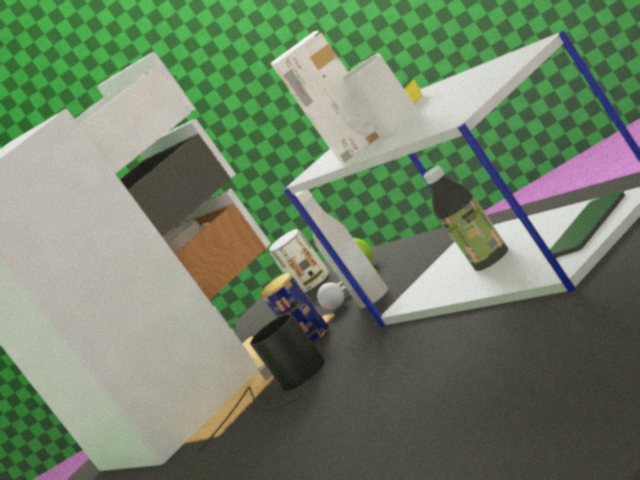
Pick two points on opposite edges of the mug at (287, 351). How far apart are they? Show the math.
Physical size ≈ 8.2 cm
Opposite edges: (267, 367), (307, 337)
Apparent size = √((307 − 267)² + (367 − 337)²) = 50 px
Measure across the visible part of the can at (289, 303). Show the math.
Physical size ≈ 12.9 cm
Opposite edges: (273, 281), (317, 341)
Apparent size = √((317 − 273)² + (341 − 281)²) = 74 px
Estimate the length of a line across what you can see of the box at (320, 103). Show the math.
Physical size ≈ 7.0 cm
Opposite edges: (306, 113), (344, 87)
Apparent size = √((344 − 306)² + (113 − 87)²) = 46 px
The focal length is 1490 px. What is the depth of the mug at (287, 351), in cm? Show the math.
Distance = focal length × physical size ÷ apparent size = 1490 × 8.2 ÷ 50 = 244.4 cm
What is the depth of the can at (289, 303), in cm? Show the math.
Distance = focal length × physical size ÷ apparent size = 1490 × 12.9 ÷ 74 = 259.7 cm
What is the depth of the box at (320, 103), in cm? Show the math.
Distance = focal length × physical size ÷ apparent size = 1490 × 7.0 ÷ 46 = 226.7 cm
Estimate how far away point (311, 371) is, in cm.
244.6
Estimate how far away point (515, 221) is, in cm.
244.6
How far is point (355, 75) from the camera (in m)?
2.19
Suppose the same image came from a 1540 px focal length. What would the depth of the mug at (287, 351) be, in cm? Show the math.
Distance = focal length × physical size ÷ apparent size = 1540 × 8.2 ÷ 50 = 252.6 cm
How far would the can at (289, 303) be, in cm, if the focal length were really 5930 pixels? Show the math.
Distance = focal length × physical size ÷ apparent size = 5930 × 12.9 ÷ 74 = 1033.7 cm
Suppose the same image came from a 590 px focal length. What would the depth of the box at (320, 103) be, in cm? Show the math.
Distance = focal length × physical size ÷ apparent size = 590 × 7.0 ÷ 46 = 89.8 cm
